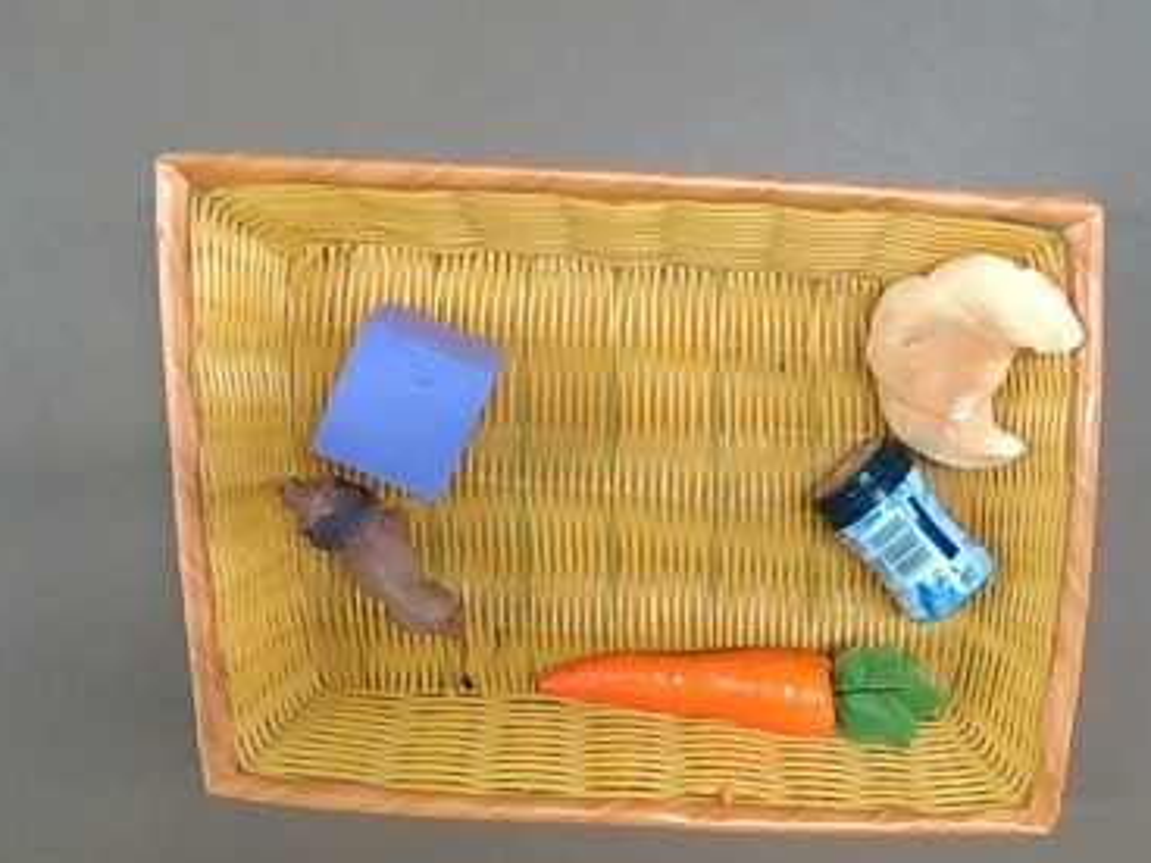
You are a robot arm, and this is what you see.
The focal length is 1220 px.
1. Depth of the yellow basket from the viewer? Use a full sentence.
The z-distance from the camera to the yellow basket is 0.563 meters.
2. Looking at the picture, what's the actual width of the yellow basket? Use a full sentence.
The yellow basket is roughly 0.394 meters across.
